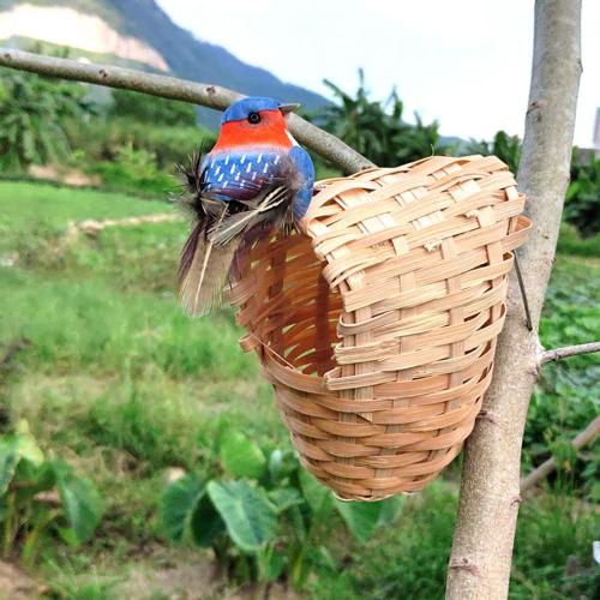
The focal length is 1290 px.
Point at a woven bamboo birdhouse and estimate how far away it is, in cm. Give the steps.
Location: (384, 317)
Opposite edges: (327, 485), (442, 156)
Size in pixels = sqrt((442 - 327)^2 + (485 - 156)^2) = 349 px
True size: about 14.2 cm
Distance = focal length * true size / size in pixels = 1290 * 14.2 / 349 = 52.5 cm
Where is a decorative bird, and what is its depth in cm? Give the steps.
Location: (241, 196)
Opposite edges: (189, 313), (282, 105)
Size in pixels = sqrt((282 - 189)^2 + (313 - 105)^2) = 228 px
True size: about 9.2 cm
Distance = focal length * true size / size in pixels = 1290 * 9.2 / 228 = 52.1 cm
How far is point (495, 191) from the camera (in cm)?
53.1
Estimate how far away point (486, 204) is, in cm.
52.5
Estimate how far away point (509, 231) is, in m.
0.541
